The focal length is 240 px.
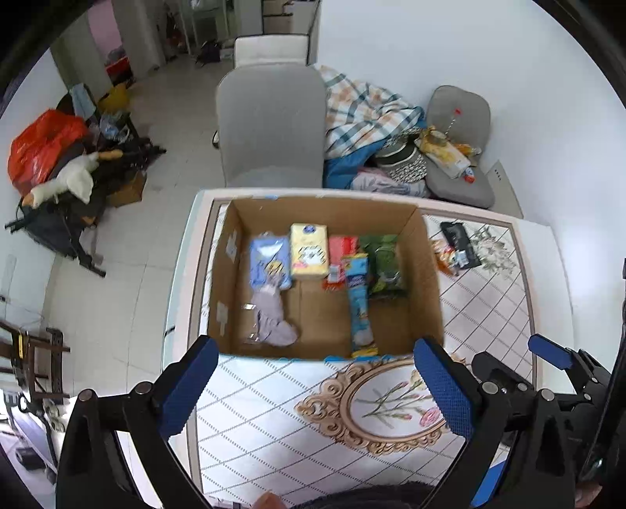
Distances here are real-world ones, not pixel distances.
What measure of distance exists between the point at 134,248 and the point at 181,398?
5.084 feet

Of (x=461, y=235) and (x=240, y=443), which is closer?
(x=240, y=443)

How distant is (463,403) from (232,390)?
39.1 centimetres

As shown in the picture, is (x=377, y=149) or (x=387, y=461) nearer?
(x=387, y=461)

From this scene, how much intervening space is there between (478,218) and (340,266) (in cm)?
42.1

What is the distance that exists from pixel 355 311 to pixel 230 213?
25.9 centimetres

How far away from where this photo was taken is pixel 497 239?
1.636 feet

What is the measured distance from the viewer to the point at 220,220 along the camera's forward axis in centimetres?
47.7

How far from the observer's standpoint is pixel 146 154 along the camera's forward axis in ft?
4.272

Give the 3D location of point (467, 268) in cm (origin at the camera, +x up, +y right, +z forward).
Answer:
(-0.4, 33.9, 45.2)

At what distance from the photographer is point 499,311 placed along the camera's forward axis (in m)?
0.429

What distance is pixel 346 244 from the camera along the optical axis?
426 mm

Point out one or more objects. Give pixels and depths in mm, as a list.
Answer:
- grey chair (270, 125): 709 mm
- orange snack bag (446, 255): 424 mm
- yellow tissue pack (309, 251): 402 mm
- green wipes pack (384, 264): 392 mm
- long blue packet (360, 305): 373 mm
- red pack (340, 251): 423 mm

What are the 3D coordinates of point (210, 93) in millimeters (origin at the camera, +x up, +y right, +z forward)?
(1785, -1069, 1834)

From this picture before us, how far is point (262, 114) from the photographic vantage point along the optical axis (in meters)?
0.671

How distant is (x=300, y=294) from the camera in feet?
1.379

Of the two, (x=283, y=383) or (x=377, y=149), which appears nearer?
(x=283, y=383)

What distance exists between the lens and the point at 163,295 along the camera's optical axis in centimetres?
110.4
